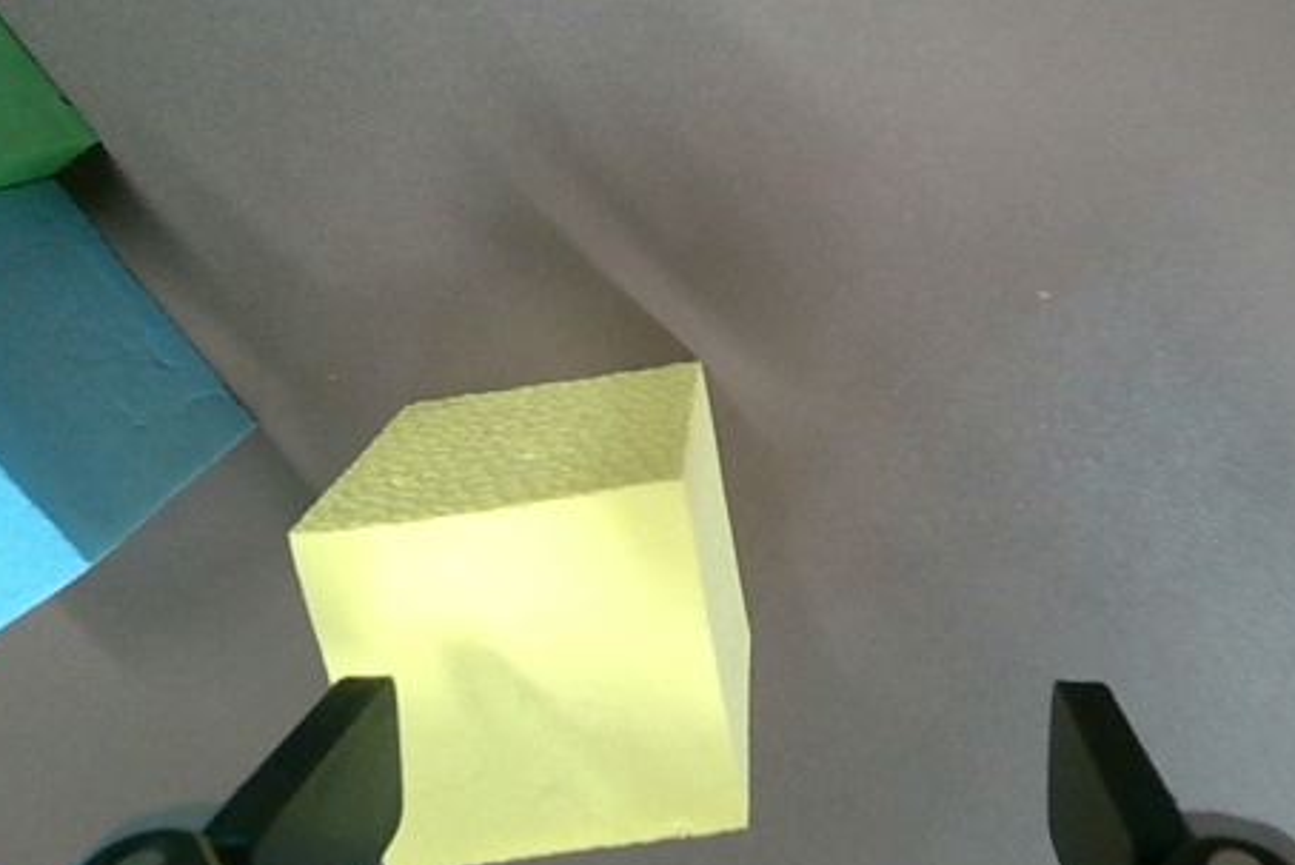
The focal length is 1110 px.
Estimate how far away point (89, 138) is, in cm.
20.0
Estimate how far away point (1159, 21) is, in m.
0.205
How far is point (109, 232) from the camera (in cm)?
20.7
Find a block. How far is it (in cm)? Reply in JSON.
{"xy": [520, 558], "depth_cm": 16.5}
